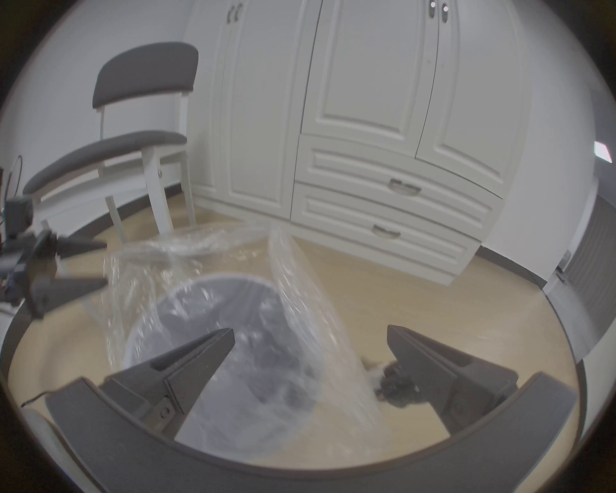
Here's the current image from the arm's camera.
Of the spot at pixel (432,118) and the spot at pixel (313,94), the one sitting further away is the spot at pixel (313,94).
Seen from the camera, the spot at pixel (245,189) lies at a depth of 73 centimetres.
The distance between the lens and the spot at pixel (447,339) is 41 centimetres.
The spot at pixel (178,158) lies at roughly 45 centimetres from the camera.
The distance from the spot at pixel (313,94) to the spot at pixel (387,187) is 41 centimetres.
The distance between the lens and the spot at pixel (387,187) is 52 centimetres.
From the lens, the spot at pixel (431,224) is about 52 centimetres away.
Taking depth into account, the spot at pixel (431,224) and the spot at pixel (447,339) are 41 centimetres apart.
